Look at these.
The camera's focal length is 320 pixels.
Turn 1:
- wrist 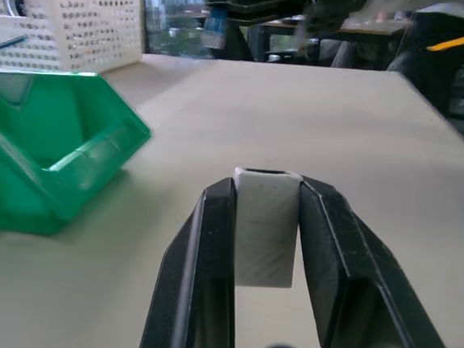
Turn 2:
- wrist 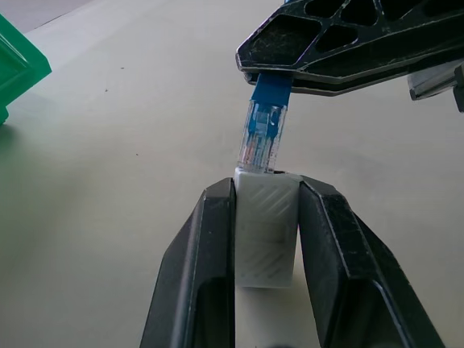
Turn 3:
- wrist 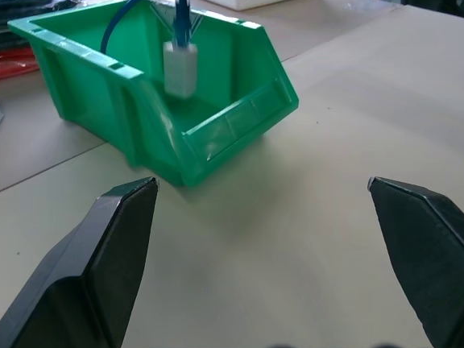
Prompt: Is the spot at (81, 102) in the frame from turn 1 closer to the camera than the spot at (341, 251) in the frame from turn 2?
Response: no

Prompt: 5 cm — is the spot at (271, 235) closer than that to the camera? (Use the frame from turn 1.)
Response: no

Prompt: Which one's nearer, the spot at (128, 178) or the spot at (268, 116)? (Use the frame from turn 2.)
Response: spot at (268, 116)

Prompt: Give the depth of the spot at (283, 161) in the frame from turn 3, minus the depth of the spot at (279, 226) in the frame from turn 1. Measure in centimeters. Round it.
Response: 14

